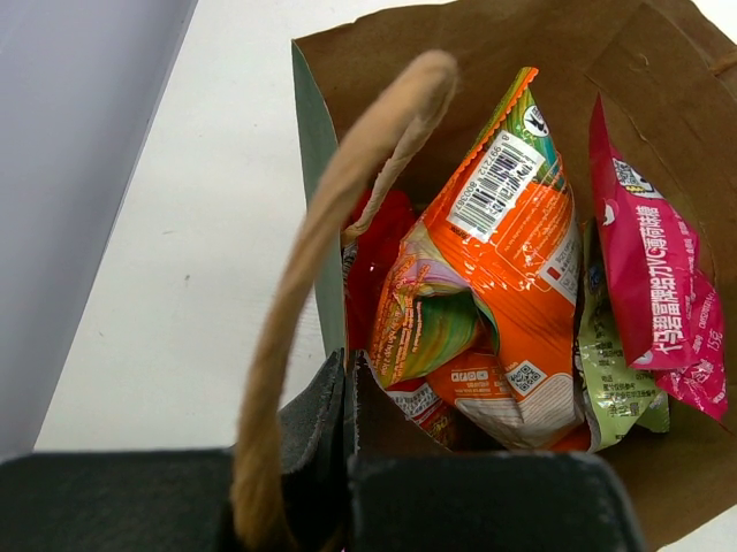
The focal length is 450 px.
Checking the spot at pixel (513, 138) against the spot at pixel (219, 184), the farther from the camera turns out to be the spot at pixel (219, 184).
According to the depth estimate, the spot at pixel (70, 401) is 14.5 inches from the camera.
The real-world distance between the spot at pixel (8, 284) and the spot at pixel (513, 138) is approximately 15.9 inches.
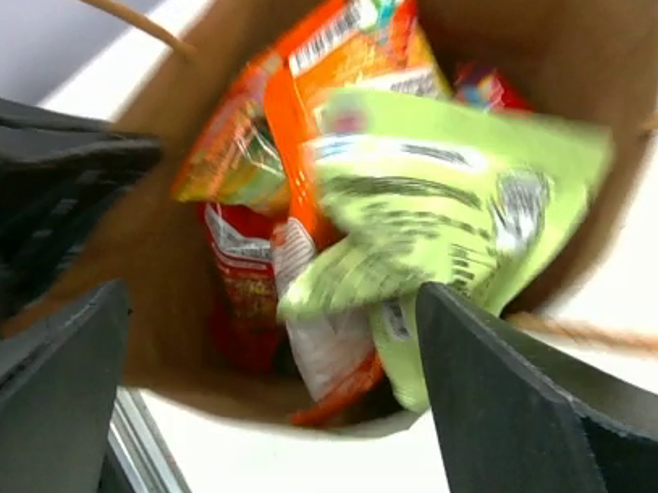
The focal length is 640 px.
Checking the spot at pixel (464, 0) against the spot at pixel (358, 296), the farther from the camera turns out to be the spot at pixel (464, 0).
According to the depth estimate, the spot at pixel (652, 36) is 8.1 inches from the camera.
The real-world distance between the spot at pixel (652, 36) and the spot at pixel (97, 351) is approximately 7.4 inches.
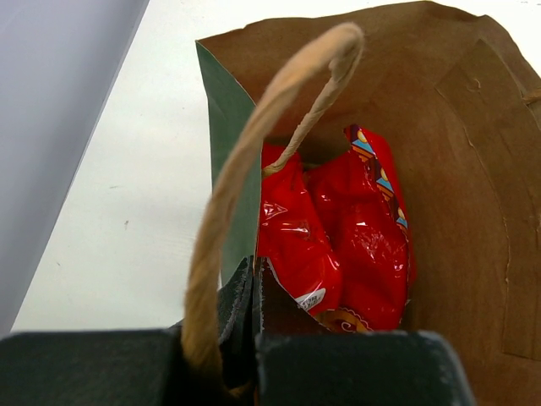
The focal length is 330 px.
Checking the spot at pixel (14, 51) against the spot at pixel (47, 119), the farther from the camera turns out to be the spot at pixel (47, 119).
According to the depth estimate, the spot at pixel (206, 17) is 18.3 inches from the camera.
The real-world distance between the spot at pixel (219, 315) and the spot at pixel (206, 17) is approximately 19.3 inches.
